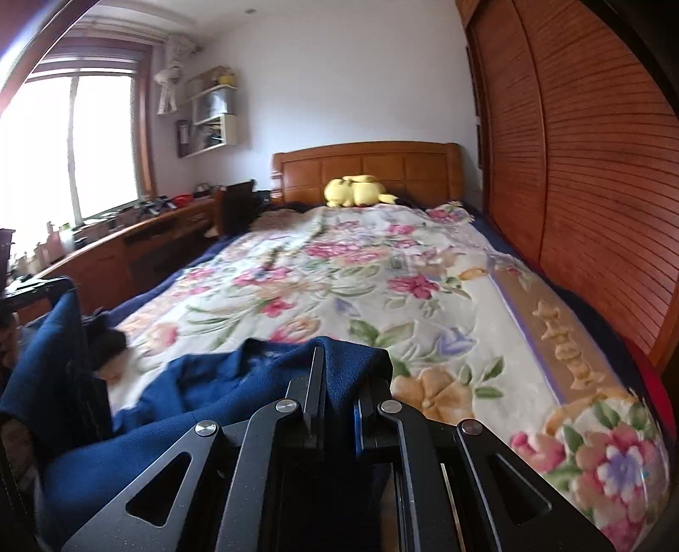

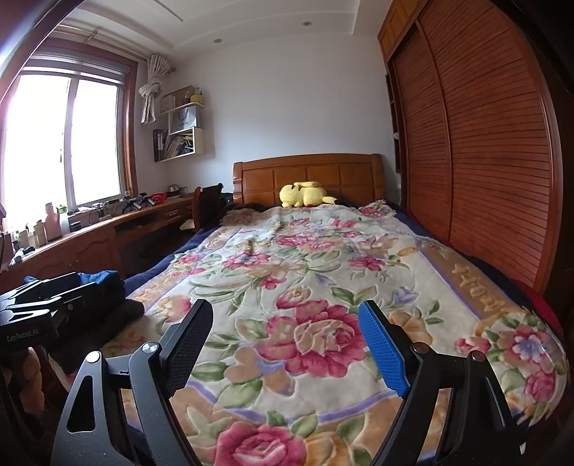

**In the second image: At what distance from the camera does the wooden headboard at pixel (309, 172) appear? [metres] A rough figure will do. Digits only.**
2.0

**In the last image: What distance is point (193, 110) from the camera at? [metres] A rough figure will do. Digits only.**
1.8

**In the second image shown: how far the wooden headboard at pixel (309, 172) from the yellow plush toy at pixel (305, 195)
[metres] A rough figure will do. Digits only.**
0.4

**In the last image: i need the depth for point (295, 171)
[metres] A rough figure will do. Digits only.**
2.0

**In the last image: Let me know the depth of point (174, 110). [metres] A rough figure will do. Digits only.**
1.8

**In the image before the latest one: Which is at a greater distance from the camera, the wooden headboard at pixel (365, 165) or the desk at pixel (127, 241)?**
wooden headboard

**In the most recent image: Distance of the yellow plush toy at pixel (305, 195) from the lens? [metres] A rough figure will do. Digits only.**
1.8

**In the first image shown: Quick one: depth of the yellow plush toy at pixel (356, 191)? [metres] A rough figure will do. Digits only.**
1.6

